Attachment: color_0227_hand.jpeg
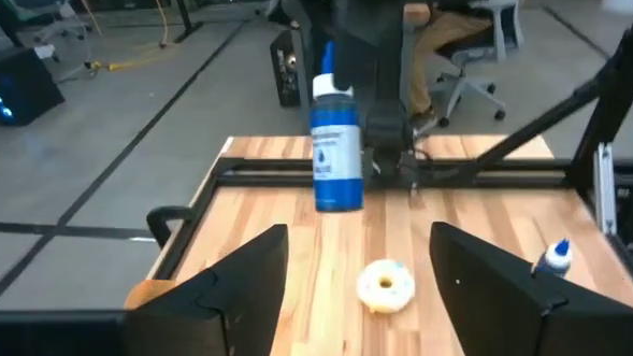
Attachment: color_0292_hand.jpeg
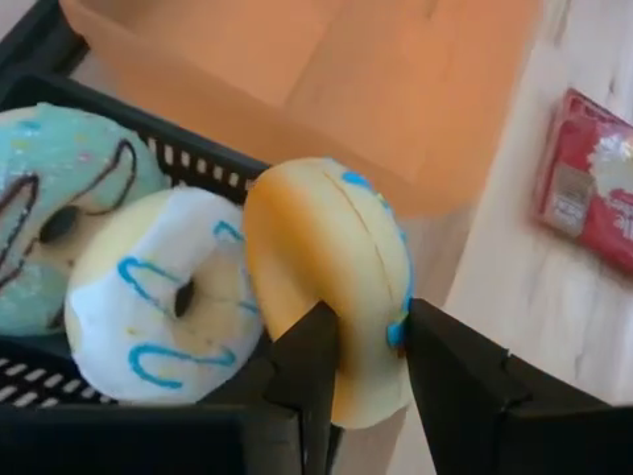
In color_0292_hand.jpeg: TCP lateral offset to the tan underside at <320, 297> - 1.3 cm to the left
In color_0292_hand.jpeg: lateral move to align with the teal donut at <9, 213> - 10.5 cm to the left
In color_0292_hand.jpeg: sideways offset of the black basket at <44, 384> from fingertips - 11.3 cm to the left
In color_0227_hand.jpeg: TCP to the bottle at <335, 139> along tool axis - 13.3 cm
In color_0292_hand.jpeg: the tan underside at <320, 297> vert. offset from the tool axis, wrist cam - 0.7 cm up
